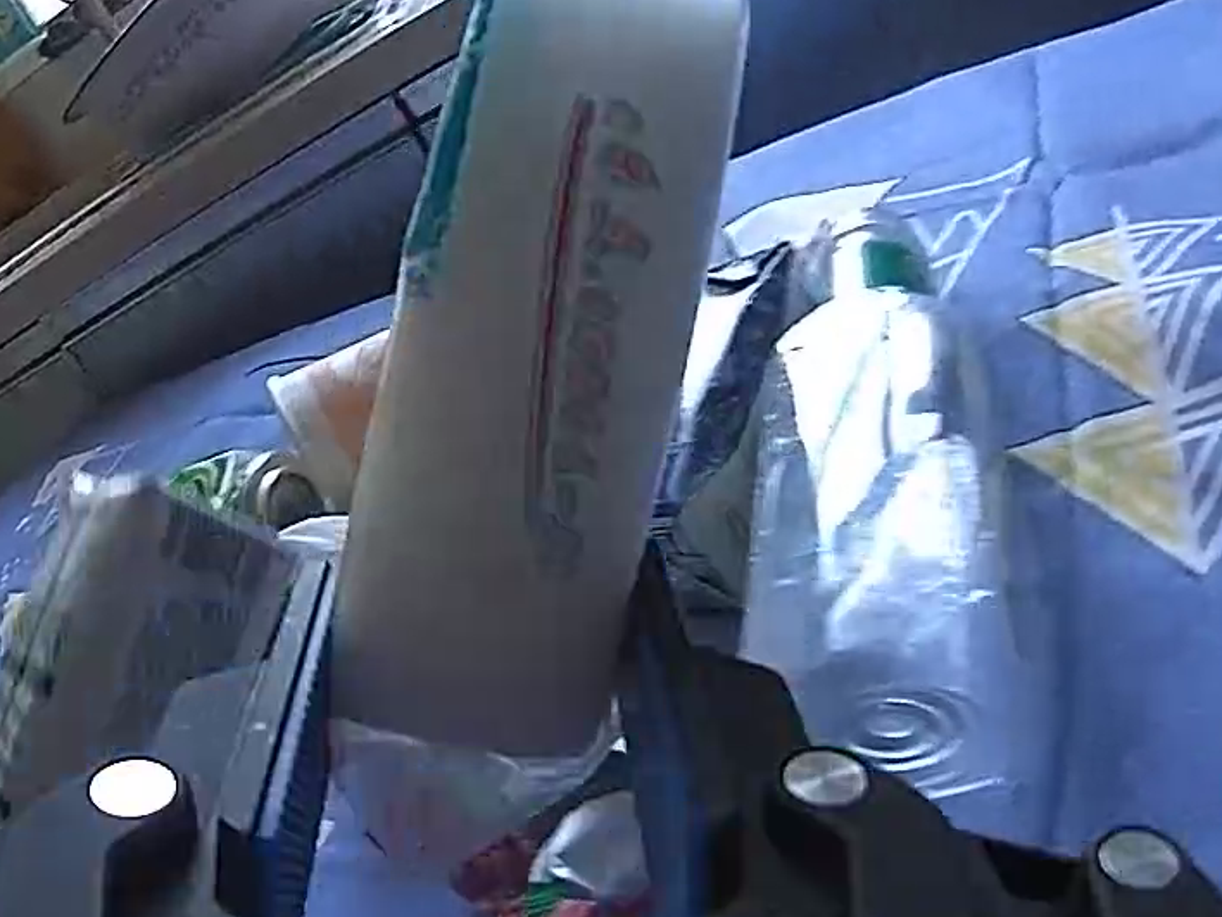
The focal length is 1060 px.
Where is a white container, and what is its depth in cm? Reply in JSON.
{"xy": [573, 183], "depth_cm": 10.4}
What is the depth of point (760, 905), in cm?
6.7
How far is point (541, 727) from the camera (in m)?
0.105
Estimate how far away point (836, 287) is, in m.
0.330
